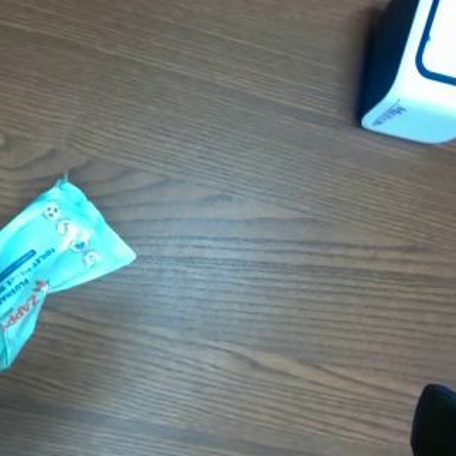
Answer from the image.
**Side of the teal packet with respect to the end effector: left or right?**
Left

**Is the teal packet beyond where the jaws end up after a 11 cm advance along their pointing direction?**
Yes

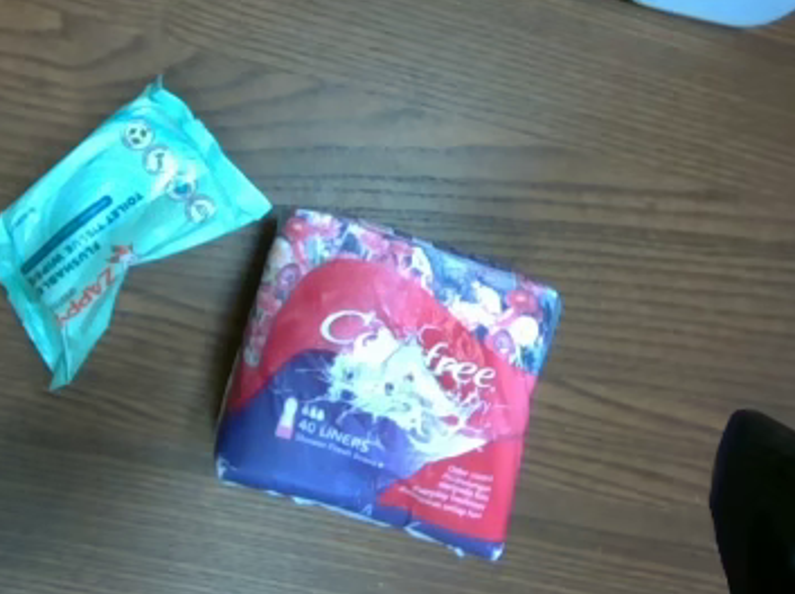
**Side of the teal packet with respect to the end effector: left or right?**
Left

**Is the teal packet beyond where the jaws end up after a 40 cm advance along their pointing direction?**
No

